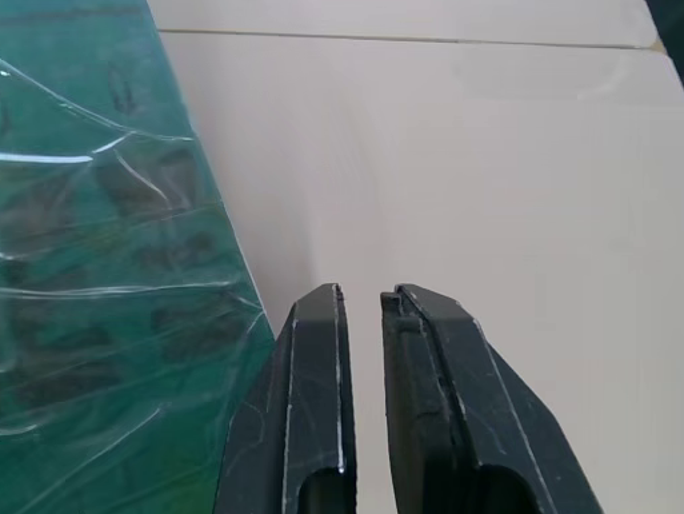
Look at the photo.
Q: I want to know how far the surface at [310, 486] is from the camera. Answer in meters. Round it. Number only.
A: 0.06
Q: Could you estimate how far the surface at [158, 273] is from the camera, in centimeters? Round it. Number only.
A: 10
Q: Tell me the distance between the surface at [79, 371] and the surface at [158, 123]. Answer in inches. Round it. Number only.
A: 2
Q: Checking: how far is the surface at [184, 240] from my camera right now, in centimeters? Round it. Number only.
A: 11
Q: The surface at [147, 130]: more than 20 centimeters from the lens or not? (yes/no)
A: No.
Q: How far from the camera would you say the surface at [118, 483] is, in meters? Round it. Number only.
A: 0.09
